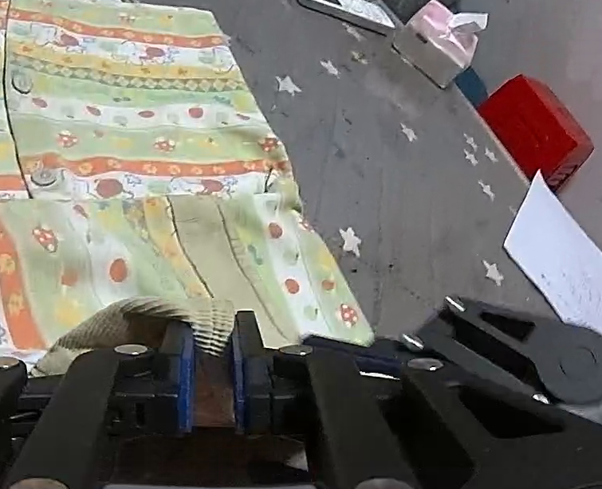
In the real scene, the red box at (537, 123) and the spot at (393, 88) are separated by 1115 mm, point to point.
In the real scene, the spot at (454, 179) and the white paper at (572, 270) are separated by 195 mm, point to point.
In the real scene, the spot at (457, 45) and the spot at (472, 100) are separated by 1196 mm, point to point.
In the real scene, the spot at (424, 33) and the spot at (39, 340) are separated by 597 mm, point to point.
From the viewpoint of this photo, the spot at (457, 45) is 663 mm away.
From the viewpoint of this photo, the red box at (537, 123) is 1544 mm away.
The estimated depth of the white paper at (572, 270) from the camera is 619 mm.
